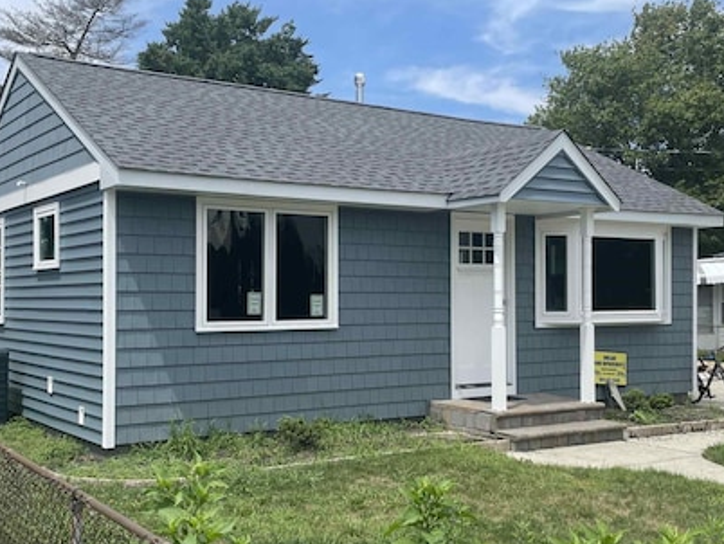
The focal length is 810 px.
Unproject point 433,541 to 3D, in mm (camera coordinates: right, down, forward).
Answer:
(239, 905, 2672)

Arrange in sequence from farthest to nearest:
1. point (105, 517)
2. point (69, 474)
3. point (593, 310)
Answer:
point (593, 310) → point (69, 474) → point (105, 517)

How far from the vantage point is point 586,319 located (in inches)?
390

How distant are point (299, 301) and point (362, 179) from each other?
1.57m

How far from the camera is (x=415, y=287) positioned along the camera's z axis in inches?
381

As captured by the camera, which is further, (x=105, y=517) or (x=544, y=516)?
(x=544, y=516)

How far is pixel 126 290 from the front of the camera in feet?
25.8

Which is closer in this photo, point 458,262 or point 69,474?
point 69,474

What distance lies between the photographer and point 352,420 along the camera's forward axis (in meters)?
9.10

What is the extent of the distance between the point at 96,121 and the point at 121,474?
3816 mm

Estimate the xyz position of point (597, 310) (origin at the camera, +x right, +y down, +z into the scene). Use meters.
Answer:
(3.21, 0.53, 10.97)

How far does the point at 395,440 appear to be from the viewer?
8544 mm

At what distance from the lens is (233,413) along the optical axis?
8.39 m

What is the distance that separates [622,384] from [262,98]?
6434 mm

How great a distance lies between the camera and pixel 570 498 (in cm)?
605

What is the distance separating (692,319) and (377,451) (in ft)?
20.3

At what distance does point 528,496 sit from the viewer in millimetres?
6103

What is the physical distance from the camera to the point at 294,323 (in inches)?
348

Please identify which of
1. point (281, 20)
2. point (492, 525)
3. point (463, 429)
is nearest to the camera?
point (492, 525)

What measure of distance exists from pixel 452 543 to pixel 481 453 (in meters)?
3.79

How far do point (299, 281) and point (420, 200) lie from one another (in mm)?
1710

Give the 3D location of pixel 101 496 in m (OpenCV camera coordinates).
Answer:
(-2.00, 1.73, 6.16)

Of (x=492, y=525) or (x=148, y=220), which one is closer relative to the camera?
(x=492, y=525)
